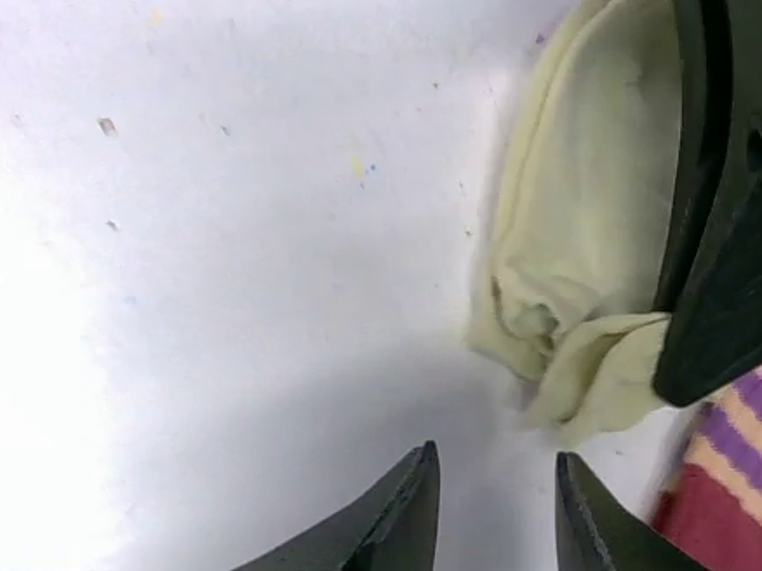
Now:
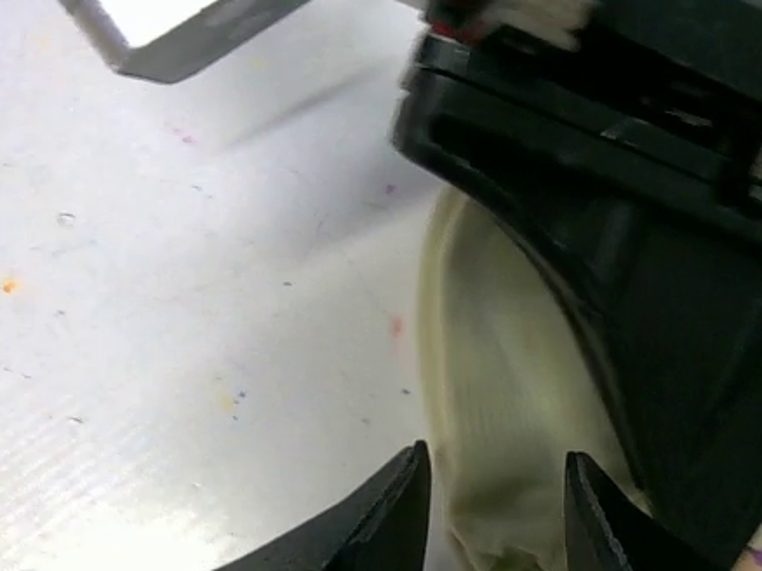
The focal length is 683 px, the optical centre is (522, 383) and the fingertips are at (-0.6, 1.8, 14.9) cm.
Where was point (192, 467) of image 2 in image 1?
[316, 216]
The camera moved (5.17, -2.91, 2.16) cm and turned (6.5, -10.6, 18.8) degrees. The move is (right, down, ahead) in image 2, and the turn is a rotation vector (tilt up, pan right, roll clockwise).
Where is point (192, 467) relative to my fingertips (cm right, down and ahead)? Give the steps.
Same point in image 1: (316, 216)
Lens distortion: small
Corrected for the turn = (316, 216) rotated by (-6.5, 10.6, -18.8) degrees = (421, 351)
Disparity in x = 421 - 192 = 229 px
Pixels from centre = 421 - 522 = -101 px
Depth = (focal length * move right - pixels from centre * move ahead) / disparity = (683 * 5.17 - (-101) * 2.16) / 229 = (3531.11 - (-218.16)) / 229 = 3749.27 / 229 = 16.4 cm
Right of the camera = (x - centre x) * depth / focal length = (192 - 522) * 16.4 / 683 = -7.9 cm
Down from the camera = (y - centre y) * depth / focal length = (467 - 383) * 16.4 / 683 = 2.0 cm
Offset = (right, down, depth) - fingertips = (-7.9, 2.0, 16.4) - (-0.6, 1.8, 14.9) = (-7.3, 0.2, 1.5) cm
Would closing now pinch that exact spot? no
